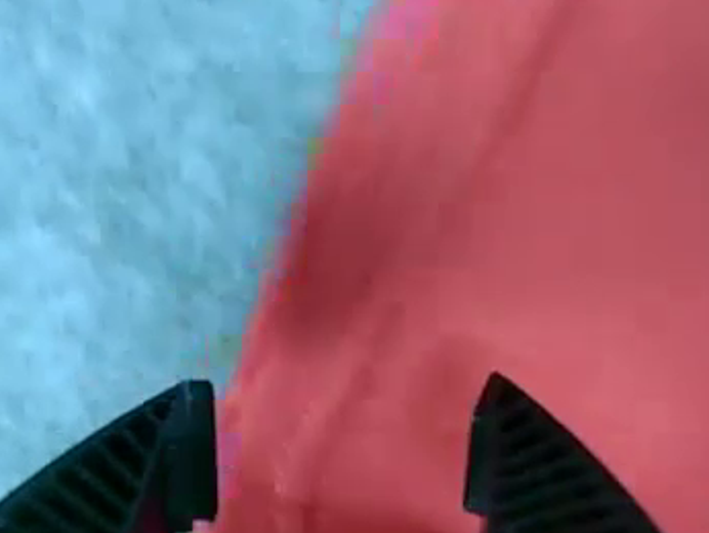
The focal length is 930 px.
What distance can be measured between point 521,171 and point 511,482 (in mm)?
49

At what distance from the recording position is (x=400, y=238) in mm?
144

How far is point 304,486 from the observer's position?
0.171 m

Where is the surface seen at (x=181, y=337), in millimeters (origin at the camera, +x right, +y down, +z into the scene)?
(-29, 12, 156)

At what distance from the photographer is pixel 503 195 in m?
0.140

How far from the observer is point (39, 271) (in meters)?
0.146

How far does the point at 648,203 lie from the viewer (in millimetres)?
140

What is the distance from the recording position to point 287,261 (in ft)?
0.483

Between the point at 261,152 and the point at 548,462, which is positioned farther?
the point at 261,152

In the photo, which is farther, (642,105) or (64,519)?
(642,105)

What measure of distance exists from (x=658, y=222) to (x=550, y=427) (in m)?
0.040

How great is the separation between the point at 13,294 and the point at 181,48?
51 mm

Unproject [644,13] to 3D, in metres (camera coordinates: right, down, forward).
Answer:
(0.038, -0.033, 0.128)

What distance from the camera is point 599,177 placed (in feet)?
0.453

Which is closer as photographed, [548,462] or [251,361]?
[548,462]

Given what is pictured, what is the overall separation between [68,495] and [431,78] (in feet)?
0.242

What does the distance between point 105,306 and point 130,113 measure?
0.035 m

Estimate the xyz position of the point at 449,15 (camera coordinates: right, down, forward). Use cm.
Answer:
(1.3, -3.4, 12.9)

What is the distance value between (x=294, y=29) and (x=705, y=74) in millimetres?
56

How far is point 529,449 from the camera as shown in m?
0.115

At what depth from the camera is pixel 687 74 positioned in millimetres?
132
